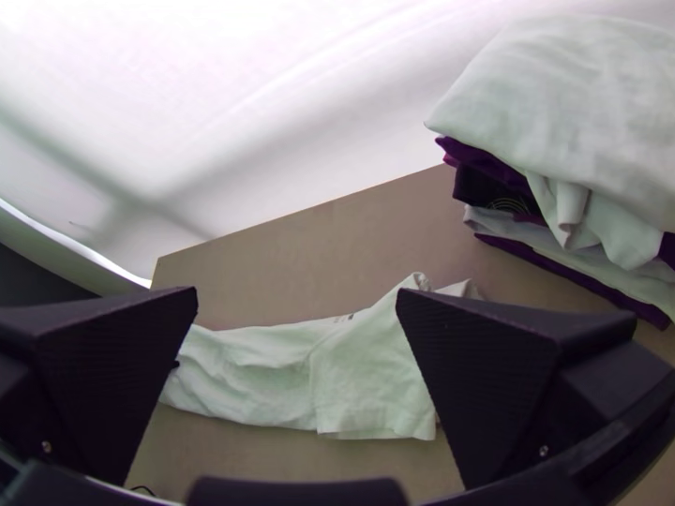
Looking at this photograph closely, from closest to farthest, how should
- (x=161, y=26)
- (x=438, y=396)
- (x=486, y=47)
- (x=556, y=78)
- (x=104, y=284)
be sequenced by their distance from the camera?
(x=438, y=396), (x=556, y=78), (x=486, y=47), (x=161, y=26), (x=104, y=284)

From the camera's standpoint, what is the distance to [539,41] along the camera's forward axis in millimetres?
197

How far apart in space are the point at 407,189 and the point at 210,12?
1.318ft

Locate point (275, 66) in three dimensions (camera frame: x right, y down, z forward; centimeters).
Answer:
(-8.8, -27.8, 41.6)

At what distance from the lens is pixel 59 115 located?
0.429 m

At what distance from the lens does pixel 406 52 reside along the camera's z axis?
0.393 meters

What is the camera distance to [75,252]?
96.3cm

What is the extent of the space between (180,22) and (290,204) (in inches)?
18.14

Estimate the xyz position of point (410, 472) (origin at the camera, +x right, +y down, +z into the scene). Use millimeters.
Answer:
(97, 273, 323)

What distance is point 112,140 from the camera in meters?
0.516

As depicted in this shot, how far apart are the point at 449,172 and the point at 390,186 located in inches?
4.06

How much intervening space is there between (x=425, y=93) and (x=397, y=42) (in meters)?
0.099

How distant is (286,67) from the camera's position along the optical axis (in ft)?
1.378

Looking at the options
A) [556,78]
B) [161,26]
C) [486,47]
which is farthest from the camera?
[161,26]

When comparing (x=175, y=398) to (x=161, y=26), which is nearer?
(x=161, y=26)

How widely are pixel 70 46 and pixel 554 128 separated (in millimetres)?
659

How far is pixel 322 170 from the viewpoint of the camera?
621 millimetres

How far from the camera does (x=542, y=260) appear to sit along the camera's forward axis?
32.3cm

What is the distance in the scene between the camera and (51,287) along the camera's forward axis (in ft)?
3.917

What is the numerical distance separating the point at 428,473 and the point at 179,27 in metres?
0.679

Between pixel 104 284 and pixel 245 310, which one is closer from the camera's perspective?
pixel 245 310

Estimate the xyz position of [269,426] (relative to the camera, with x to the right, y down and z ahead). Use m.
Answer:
(-0.098, 0.279, 0.450)
